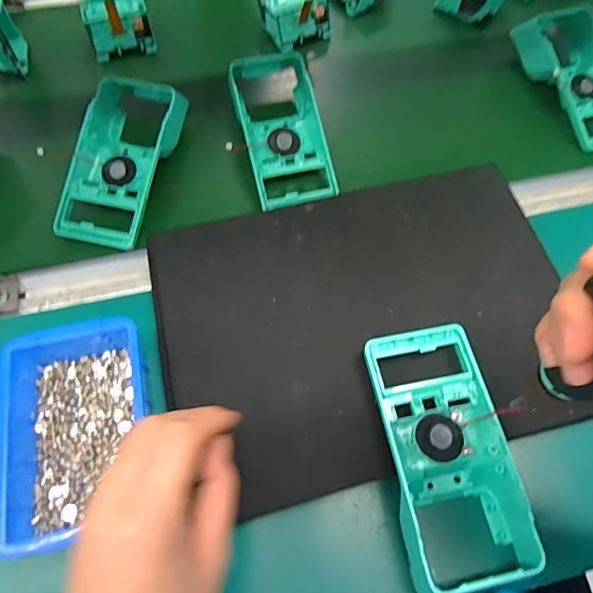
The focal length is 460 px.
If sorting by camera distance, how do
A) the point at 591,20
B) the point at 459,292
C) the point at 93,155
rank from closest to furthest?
the point at 459,292, the point at 93,155, the point at 591,20

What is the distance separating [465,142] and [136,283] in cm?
40.8

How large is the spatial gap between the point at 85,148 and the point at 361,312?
12.45 inches

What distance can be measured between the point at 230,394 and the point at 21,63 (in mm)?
484

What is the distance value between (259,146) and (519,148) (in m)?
0.303

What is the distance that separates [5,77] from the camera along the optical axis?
56.1cm

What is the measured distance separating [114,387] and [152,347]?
4.4 centimetres

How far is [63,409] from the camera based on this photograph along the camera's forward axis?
1.174 ft

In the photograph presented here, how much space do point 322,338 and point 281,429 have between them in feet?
0.265

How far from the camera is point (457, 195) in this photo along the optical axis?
0.427 meters

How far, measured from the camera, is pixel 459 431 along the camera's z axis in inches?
13.25

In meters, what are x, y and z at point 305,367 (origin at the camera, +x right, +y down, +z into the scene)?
(0.007, 0.056, 0.363)

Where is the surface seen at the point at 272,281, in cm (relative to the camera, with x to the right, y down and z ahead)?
(-2.1, -1.3, 39.4)

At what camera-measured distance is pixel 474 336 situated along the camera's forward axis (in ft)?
1.254

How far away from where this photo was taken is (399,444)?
334 mm

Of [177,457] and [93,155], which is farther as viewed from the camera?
[93,155]

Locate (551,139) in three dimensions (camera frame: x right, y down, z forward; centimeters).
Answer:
(29.6, -18.2, 52.8)

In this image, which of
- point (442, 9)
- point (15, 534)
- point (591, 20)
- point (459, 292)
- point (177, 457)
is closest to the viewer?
point (177, 457)

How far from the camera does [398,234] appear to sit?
0.416 metres

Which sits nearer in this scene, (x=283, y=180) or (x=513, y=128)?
(x=283, y=180)

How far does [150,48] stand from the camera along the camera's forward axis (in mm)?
559

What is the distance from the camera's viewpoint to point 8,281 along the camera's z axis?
0.415 m

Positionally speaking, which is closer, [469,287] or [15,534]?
[15,534]
